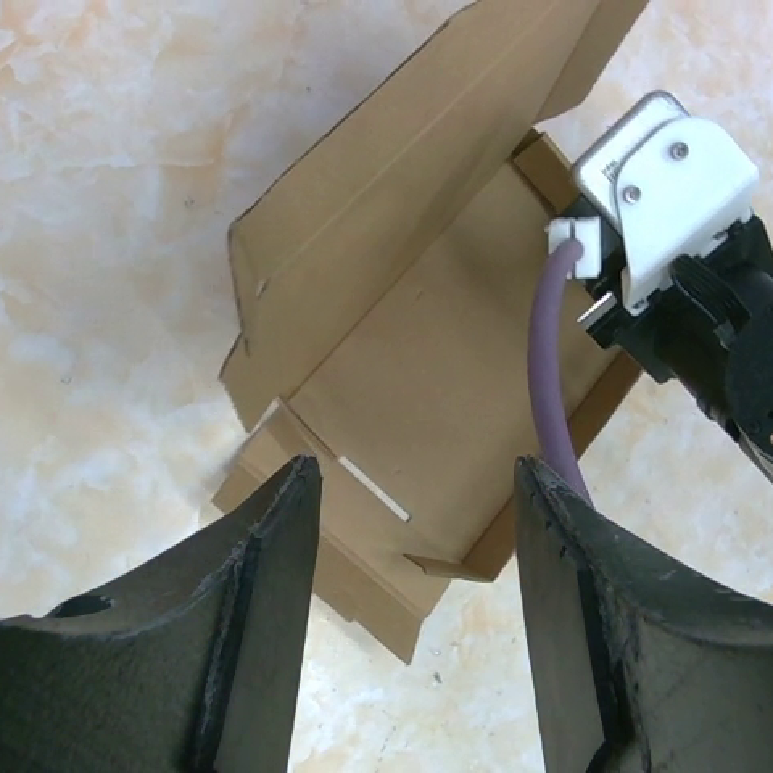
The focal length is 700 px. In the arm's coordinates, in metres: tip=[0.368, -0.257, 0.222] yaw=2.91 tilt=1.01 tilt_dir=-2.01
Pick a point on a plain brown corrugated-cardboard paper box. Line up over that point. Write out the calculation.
Plain brown corrugated-cardboard paper box: pixel (401, 406)
Spot straight below the gripper: (283, 469)
Offset right in the picture ~ 0.062 m
Offset up in the picture ~ 0.034 m
Picture right, in the arm's axes = (cos(yaw), sin(yaw)) = (cos(2.91), sin(2.91)) = (-0.973, 0.230)
Picture up, in the arm's axes = (-sin(yaw), cos(yaw)) = (-0.230, -0.973)
Move = offset right * picture right + offset up * picture up = 0.062 * (-0.973, 0.230) + 0.034 * (-0.230, -0.973) = (-0.068, -0.019) m
Goal = tip + move = (0.368, -0.257) + (-0.068, -0.019) = (0.300, -0.276) m
Length of the move = sqrt((-0.068)**2 + (-0.019)**2) = 0.071 m
Lined up before moving (within 0.02 m)? 0.071 >= 0.02, so no
